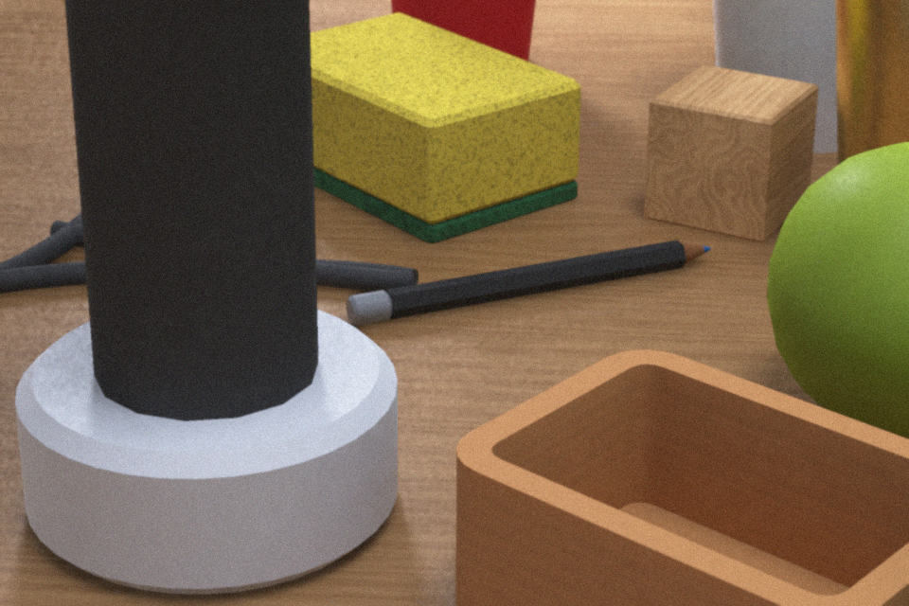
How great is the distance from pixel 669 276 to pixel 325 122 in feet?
0.40

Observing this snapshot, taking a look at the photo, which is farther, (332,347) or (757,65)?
(757,65)

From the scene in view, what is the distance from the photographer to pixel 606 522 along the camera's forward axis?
0.40m

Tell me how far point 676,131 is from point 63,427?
0.25 m

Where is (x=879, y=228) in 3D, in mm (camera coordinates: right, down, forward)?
(98, -17, 471)

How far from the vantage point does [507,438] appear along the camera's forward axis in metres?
0.43

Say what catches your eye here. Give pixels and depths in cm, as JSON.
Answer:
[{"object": "sponge", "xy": [438, 128], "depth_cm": 60.0}, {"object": "cube", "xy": [729, 151], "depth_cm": 61.0}]

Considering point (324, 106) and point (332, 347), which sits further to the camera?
point (324, 106)

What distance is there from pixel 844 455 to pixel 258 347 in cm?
12.6

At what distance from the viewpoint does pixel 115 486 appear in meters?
0.43

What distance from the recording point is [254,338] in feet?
1.43

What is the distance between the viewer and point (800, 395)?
528 millimetres

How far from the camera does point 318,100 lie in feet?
2.10

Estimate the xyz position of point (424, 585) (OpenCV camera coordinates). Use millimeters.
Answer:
(-7, 62, 446)

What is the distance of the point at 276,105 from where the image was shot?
419mm

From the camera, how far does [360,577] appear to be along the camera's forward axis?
449 millimetres

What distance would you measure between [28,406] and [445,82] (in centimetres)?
22.1

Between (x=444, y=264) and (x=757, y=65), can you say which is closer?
(x=444, y=264)
